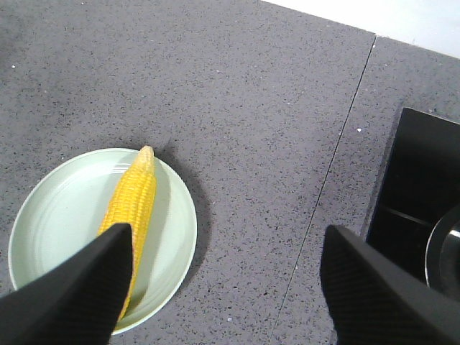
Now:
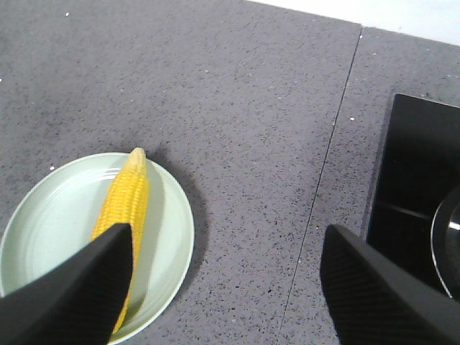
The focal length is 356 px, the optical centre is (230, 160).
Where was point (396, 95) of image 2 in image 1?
[404, 109]
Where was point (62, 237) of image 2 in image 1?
[70, 228]
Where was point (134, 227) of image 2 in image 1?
[140, 224]
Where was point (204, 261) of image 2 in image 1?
[205, 260]
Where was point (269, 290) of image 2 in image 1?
[265, 293]
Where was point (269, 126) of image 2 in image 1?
[276, 132]
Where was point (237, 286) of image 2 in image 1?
[235, 286]
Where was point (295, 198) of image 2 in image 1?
[296, 205]
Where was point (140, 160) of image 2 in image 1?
[148, 159]
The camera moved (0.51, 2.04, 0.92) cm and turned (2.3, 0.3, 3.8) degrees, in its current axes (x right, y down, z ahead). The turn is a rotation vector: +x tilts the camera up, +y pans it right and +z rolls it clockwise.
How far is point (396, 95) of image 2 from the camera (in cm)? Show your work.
Match in image 1: (404, 109)
Lens distortion: small
Corrected for the turn = (404, 109) rotated by (-2.3, -0.3, -3.8) degrees = (397, 112)
Disparity in y = 112 − 95 = 17 px
Pixels from centre = 112 − 160 = -48 px
Depth = (focal length × move down − pixels from centre × move ahead) / disparity = (356 × 2.04 − (-48) × 0.92) / 17 = (726.24 − (-44.16)) / 17 = 770.4 / 17 = 45.3 cm
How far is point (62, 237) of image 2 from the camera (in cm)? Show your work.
Match in image 1: (70, 228)
Lens distortion: small
Corrected for the turn = (70, 228) rotated by (-2.3, -0.3, -3.8) degrees = (72, 254)
Disparity in y = 254 − 237 = 17 px
Pixels from centre = 254 − 160 = 94 px
Depth = (focal length × move down − pixels from centre × move ahead) / disparity = (356 × 2.04 − 94 × 0.92) / 17 = (726.24 − 86.48) / 17 = 639.76 / 17 = 37.6 cm
